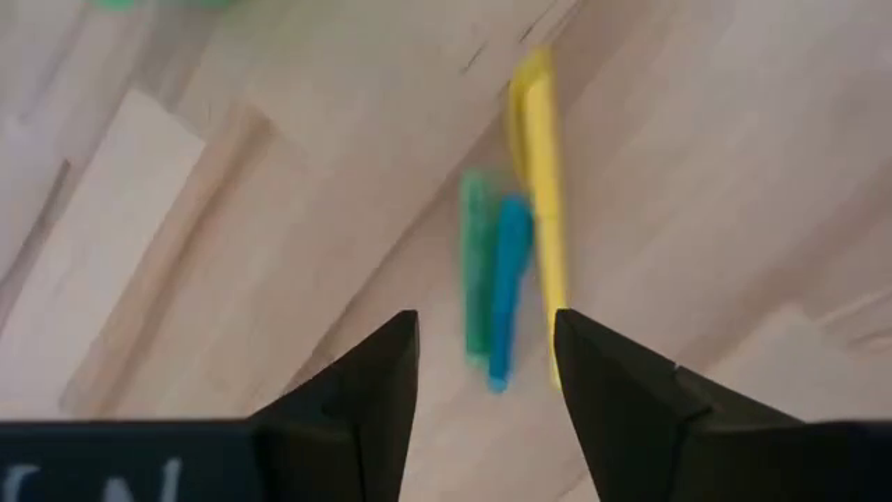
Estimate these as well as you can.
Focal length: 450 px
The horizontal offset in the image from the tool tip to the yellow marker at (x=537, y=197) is 0.024 meters right.
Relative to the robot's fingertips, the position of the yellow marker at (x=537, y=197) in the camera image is higher.
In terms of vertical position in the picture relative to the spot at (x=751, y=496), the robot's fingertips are further up.
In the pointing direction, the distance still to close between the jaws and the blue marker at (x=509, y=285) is 0.078 meters.
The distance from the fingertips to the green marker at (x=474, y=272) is 0.087 meters.
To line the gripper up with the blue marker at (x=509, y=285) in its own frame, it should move 0.015 meters right and 0.022 meters down.
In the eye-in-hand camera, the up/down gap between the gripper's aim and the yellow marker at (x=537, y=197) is 0.015 meters up.
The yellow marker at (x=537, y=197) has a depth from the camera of 0.180 meters.
